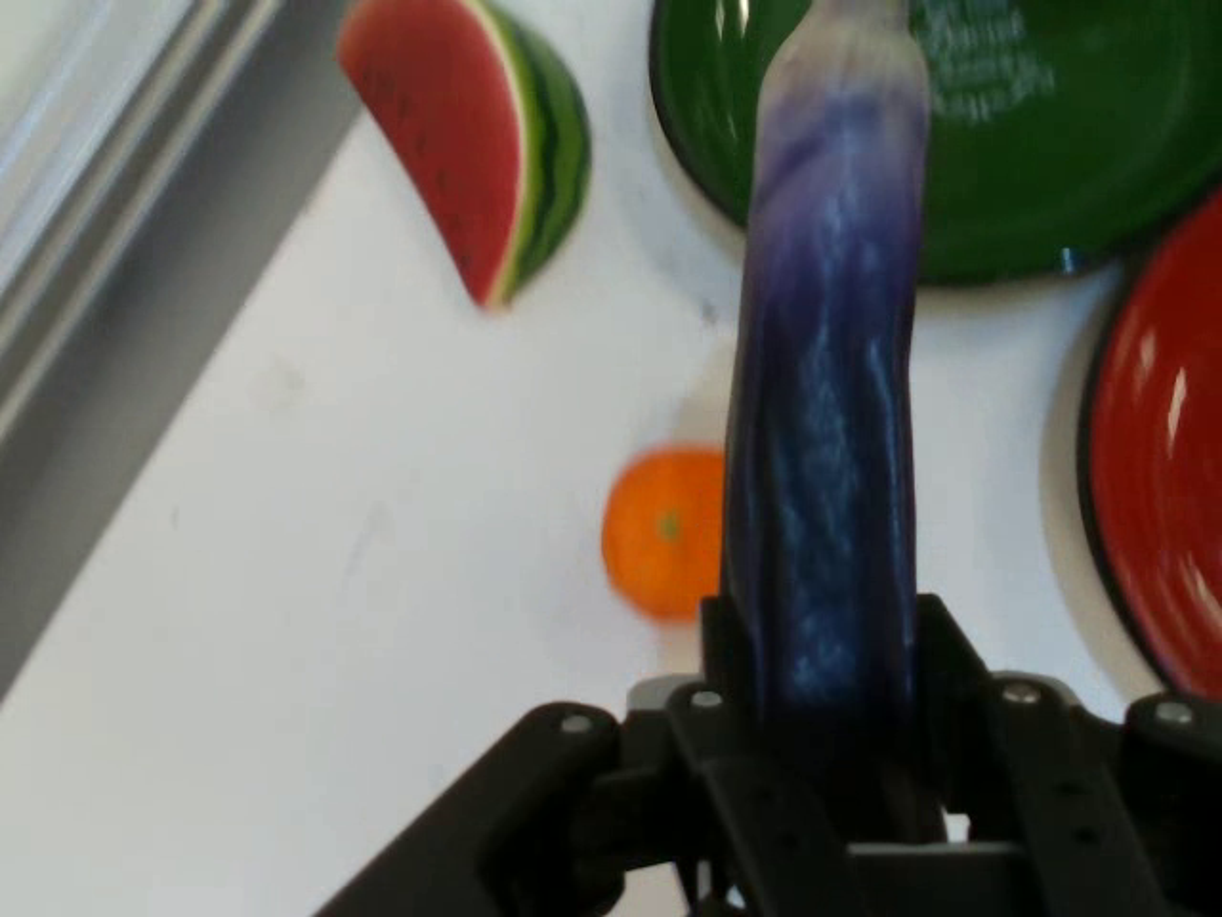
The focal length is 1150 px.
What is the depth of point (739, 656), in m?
0.16
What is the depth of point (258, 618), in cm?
46.6
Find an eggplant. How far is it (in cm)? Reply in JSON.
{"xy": [827, 383], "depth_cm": 16.0}
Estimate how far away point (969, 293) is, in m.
0.42
